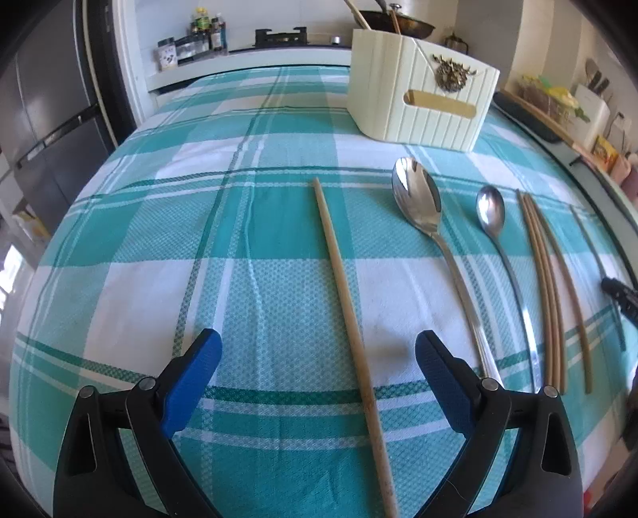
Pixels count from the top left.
pixel (282, 289)/pixel (499, 130) closer to camera:
pixel (282, 289)
pixel (463, 152)/pixel (163, 295) closer to camera:
pixel (163, 295)
pixel (392, 329)/pixel (406, 201) closer to camera:
pixel (392, 329)
real distance pixel (406, 201) to pixel (499, 130):
42.8 centimeters
